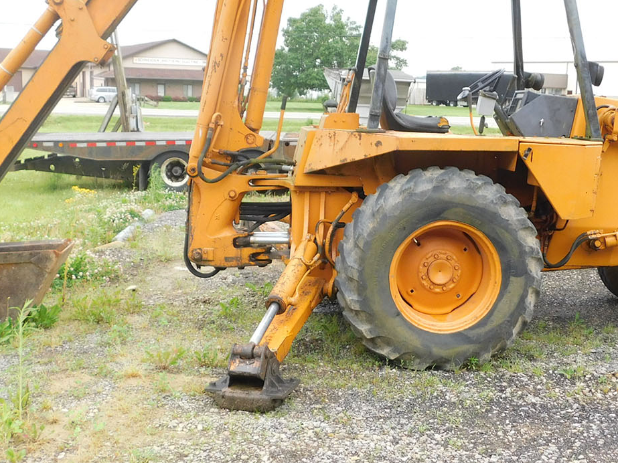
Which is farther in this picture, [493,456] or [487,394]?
[487,394]

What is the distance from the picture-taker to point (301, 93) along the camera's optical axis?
48.4 metres

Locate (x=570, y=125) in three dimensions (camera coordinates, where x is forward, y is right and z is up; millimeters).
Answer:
(4794, 1726, 700)

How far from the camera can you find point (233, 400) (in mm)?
4042

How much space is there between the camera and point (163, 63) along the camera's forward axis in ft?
229

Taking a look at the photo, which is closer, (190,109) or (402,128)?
(402,128)

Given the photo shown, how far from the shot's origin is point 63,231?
354 inches

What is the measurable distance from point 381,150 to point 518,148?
857 millimetres

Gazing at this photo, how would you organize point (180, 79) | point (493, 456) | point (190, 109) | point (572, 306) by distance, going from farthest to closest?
point (180, 79)
point (190, 109)
point (572, 306)
point (493, 456)

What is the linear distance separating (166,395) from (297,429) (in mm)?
857

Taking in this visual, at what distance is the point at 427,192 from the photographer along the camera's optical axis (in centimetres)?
441

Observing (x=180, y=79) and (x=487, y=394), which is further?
(x=180, y=79)

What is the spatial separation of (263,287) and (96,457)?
3144 mm

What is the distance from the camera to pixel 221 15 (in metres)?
5.39

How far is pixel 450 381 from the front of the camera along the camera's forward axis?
4.42 meters

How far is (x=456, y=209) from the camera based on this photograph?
174 inches

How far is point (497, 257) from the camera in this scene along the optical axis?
4.50 m

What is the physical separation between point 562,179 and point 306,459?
235 centimetres

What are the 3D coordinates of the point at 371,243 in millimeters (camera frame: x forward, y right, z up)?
(4395, 371, -71)

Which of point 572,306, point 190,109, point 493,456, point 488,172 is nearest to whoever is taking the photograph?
point 493,456

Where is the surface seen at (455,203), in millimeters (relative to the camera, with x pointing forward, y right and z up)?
(4420, 878, 166)

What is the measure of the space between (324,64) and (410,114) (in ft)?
126

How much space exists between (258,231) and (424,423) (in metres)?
2.16
